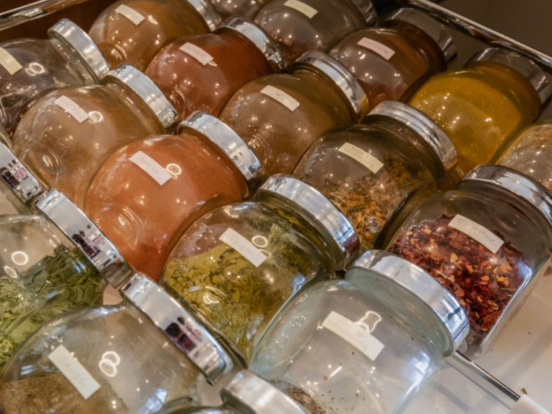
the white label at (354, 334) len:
0.02 m.
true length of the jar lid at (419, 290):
0.05 m.
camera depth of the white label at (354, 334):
0.35 m.
